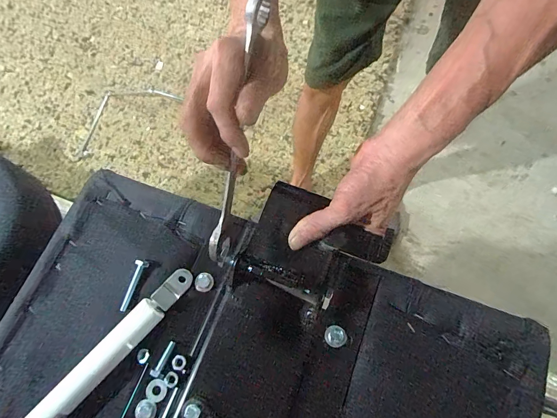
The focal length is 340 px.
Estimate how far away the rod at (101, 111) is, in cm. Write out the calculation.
Opposite edges: (75, 156), (178, 96)
Actual size ≈ 43.0 cm
Size in pixels = √((178 - 75)² + (156 - 96)²) = 119 px
Depth = focal length · actual size / size in pixels = 340 · 43.0 / 119 = 122.9 cm
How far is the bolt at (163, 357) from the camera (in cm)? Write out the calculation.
Opposite edges: (175, 342), (152, 376)
Actual size ≈ 3.8 cm
Size in pixels = √((175 - 152)² + (376 - 342)²) = 41 px
Depth = focal length · actual size / size in pixels = 340 · 3.8 / 41 = 31.5 cm
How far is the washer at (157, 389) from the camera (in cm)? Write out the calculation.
Opposite edges: (156, 378), (156, 403)
Actual size ≈ 2.2 cm
Size in pixels = 403 - 378 = 25 px
Depth = focal length · actual size / size in pixels = 340 · 2.2 / 25 = 29.9 cm
